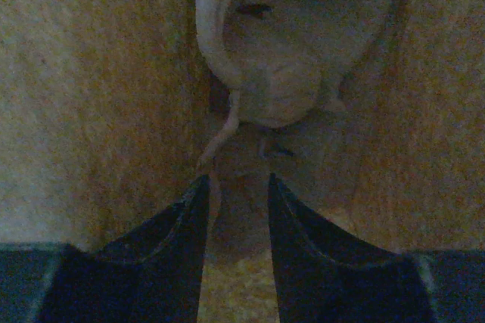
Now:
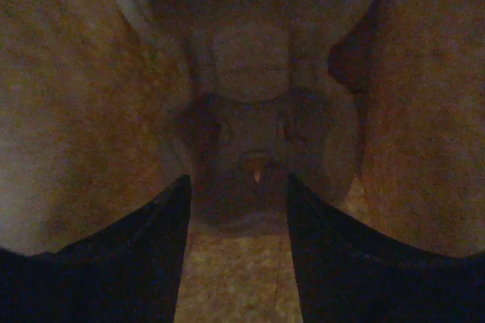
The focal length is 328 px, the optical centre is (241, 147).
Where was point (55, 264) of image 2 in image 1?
on the gripper
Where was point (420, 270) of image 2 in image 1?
on the gripper
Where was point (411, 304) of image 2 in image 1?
on the gripper
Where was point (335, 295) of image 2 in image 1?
on the gripper
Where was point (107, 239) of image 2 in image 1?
on the gripper
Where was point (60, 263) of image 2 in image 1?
on the gripper
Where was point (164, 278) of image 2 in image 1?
on the gripper
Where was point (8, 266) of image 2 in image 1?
on the gripper
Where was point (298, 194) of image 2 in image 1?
on the gripper
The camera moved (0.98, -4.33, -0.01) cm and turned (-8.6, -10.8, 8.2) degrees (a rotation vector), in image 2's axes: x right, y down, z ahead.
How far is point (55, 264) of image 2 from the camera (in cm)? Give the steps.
Same point in image 1: it moves with the camera, so can't triangulate
Depth by eye ≈ 4.1 cm
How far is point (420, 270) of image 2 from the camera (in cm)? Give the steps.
Same point in image 1: it moves with the camera, so can't triangulate
Depth by eye ≈ 4.2 cm
